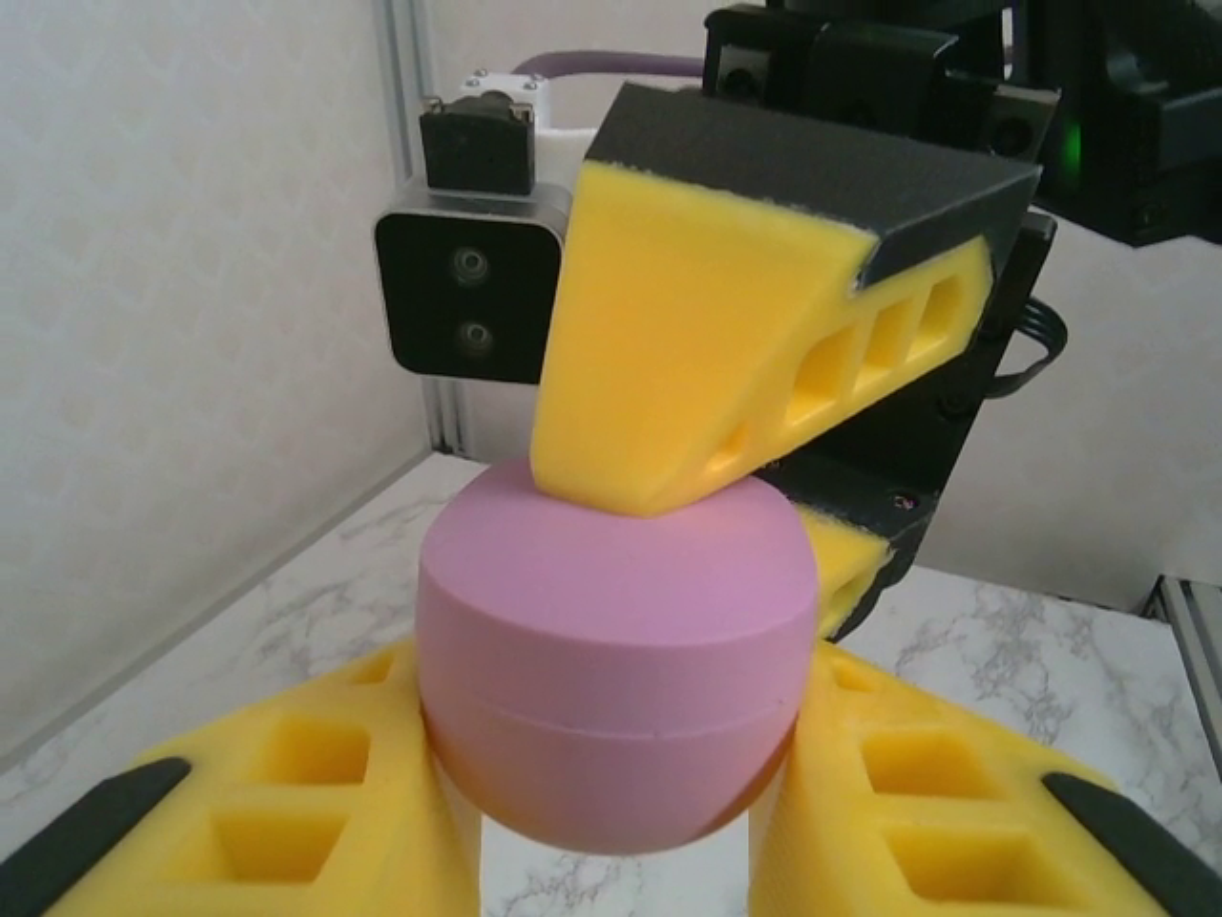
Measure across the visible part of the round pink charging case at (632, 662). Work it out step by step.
Real span ≈ 3.5 cm
Endpoints: (418, 646), (806, 675)
Span in pixels = sqrt((806 - 418)^2 + (675 - 646)^2) = 389 px
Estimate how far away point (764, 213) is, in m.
0.074
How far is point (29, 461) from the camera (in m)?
0.471
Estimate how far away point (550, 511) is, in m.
0.076
